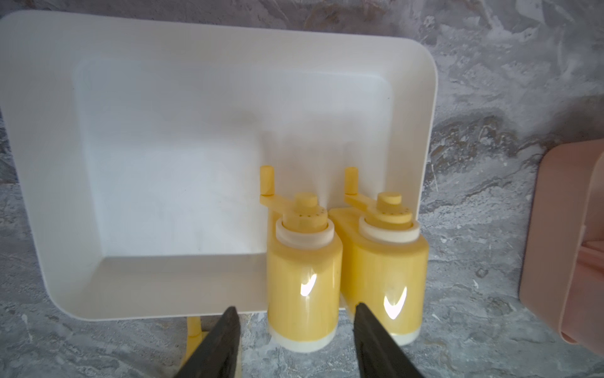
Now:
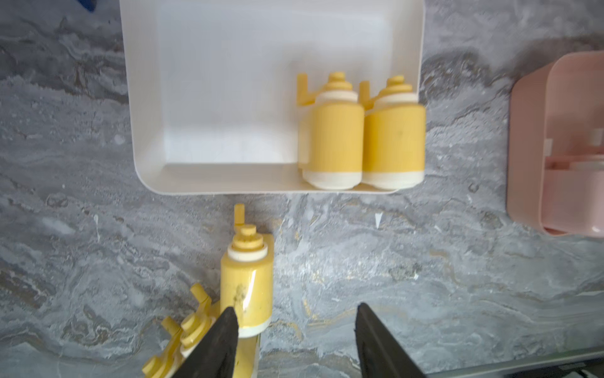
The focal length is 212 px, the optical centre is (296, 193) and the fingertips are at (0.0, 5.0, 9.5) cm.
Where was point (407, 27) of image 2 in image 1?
[414, 95]
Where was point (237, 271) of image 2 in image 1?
out of view
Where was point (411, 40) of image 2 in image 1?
[418, 112]
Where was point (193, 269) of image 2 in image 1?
[147, 366]
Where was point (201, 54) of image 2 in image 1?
[138, 126]
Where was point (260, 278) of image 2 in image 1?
out of view
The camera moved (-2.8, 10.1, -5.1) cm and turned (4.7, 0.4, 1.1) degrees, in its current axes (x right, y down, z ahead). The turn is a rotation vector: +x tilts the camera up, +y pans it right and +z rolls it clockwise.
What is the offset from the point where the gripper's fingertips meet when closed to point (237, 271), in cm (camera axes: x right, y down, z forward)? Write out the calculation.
Match in image 1: out of view, so can't triangulate
Estimated depth ≈ 17.1 cm
Right of the camera ≈ -4.8 cm
Down from the camera ≈ 5.9 cm
From the fingertips = (right, down, depth) - fingertips = (-4.8, 5.9, 17.1) - (0.0, 5.0, 9.5) = (-4.8, 0.9, 7.6) cm
Between the fingers? no
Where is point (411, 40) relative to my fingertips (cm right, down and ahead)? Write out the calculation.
Match in image 1: (418, 112)
Lens distortion: small
Corrected for the turn = (418, 112) rotated by (-4.7, -0.4, -1.1) degrees = (411, 129)
Shift in y = 129 - 40 = 89 px
Pixels from centre = 129 - 193 = -64 px
Depth = (focal length * move down - pixels from centre * move ahead) / shift = (212 * 10.1 - (-64) * (-5.1)) / 89 = (2141.2 - 326.4) / 89 = 1814.8 / 89 = 20.4 cm
Right of the camera ≈ 11.1 cm
Down from the camera ≈ -13.8 cm
From the fingertips = (right, down, depth) - fingertips = (11.1, -13.8, 20.4) - (0.0, 5.0, 9.5) = (11.1, -18.8, 10.9) cm
Between the fingers? no
